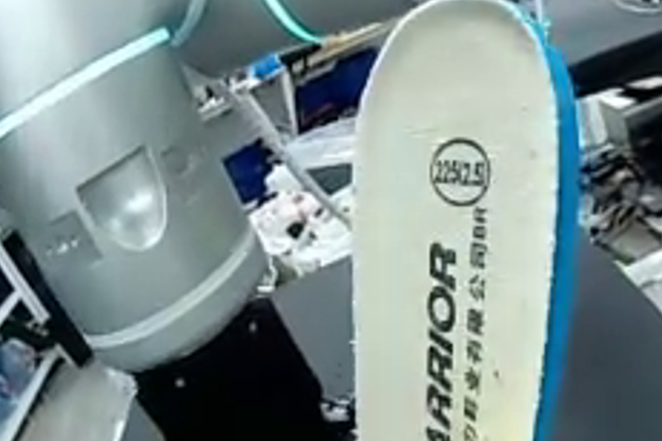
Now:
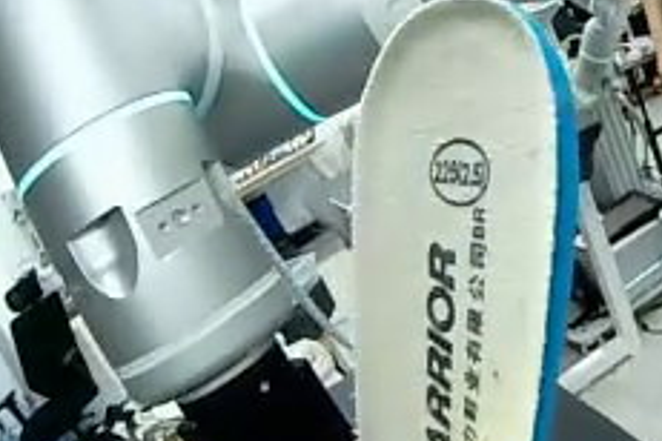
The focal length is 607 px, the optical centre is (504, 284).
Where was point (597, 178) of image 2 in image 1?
out of view
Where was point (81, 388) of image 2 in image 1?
hidden
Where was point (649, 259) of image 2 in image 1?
out of view
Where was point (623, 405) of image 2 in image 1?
out of view
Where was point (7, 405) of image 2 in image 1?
hidden
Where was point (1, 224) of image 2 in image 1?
hidden
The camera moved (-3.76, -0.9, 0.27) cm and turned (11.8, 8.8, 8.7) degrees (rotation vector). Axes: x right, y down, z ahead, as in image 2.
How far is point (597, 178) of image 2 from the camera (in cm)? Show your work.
Same point in image 1: out of view, so can't triangulate
Estimated depth ≈ 211.5 cm
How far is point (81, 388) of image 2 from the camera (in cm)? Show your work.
Same point in image 1: hidden, so can't triangulate
Estimated depth ≈ 268.9 cm
